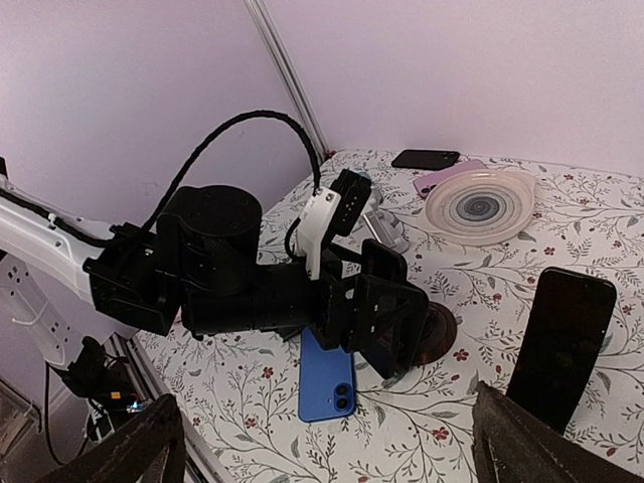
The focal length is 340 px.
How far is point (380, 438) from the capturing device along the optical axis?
0.317 m

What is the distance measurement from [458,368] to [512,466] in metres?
0.305

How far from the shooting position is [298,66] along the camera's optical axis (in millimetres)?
819

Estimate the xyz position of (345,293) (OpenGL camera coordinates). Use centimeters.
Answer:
(1.8, -4.3, -26.9)

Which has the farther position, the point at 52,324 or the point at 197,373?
the point at 197,373

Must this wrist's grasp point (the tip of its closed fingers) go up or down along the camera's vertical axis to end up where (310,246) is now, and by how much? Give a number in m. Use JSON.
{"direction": "up", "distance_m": 0.047}

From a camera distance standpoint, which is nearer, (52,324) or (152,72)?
(52,324)

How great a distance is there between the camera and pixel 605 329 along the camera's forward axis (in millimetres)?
201

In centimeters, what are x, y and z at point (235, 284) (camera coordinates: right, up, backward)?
(-6.2, -3.2, -23.6)

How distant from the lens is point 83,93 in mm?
529

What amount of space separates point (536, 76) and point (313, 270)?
508mm

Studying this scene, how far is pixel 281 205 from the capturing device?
81.2 centimetres

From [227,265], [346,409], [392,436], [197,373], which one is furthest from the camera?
[197,373]

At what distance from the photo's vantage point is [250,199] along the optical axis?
0.780ft

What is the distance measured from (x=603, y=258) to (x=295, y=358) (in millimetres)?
445

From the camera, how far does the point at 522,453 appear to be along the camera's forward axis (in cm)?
6.3

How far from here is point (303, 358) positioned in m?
0.434

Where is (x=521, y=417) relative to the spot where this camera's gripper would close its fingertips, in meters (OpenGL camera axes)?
(0.049, 0.007, 0.024)

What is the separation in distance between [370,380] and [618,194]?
0.488 metres

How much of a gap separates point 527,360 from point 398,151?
63.2 cm

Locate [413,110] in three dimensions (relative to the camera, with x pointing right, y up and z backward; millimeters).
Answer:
(195, 280, -691)

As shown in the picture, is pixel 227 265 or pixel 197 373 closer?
pixel 227 265

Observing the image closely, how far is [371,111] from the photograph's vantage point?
0.773 metres

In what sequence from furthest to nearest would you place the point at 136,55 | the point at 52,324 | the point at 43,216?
the point at 136,55
the point at 52,324
the point at 43,216

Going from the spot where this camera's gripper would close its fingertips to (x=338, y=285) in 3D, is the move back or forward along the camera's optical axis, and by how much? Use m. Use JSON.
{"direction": "forward", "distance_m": 0.171}

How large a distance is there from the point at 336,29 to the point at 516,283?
0.628 metres

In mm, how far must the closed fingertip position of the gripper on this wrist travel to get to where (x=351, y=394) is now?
300
